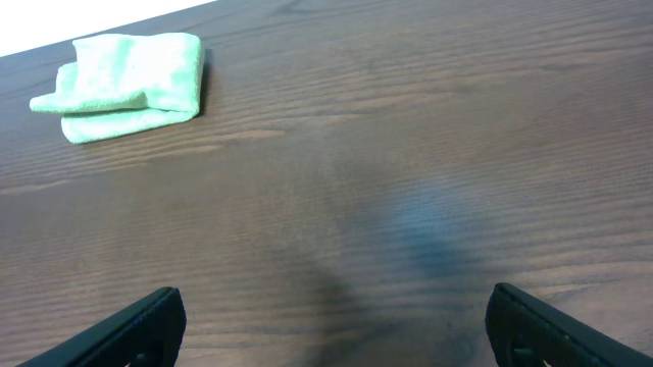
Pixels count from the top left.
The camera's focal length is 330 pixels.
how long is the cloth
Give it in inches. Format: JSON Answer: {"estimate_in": 7.2}
